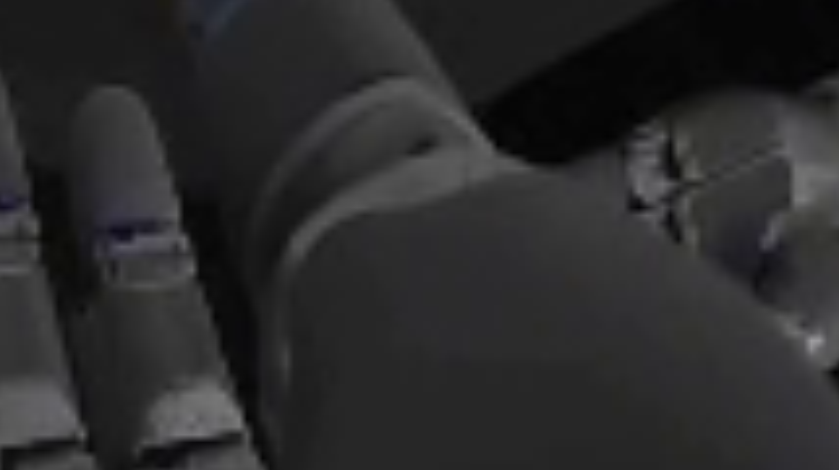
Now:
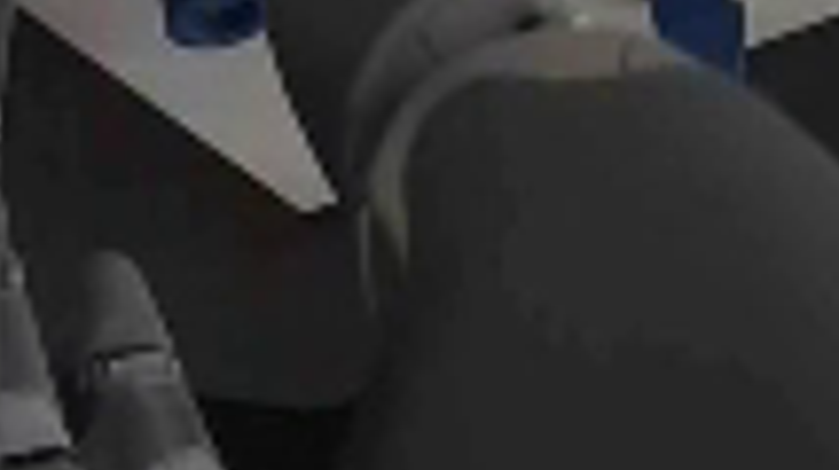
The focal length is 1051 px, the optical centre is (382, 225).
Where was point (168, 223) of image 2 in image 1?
[132, 28]
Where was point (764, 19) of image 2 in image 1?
out of view
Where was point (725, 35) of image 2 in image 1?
out of view
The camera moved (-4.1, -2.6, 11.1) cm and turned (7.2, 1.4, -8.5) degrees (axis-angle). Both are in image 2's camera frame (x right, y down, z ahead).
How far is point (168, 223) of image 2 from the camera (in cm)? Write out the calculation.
Match in image 1: (132, 28)
Lens distortion: too large to triangulate
Depth: about 30.2 cm
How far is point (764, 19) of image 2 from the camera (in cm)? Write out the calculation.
Match in image 1: out of view, so can't triangulate
Depth: about 26.0 cm
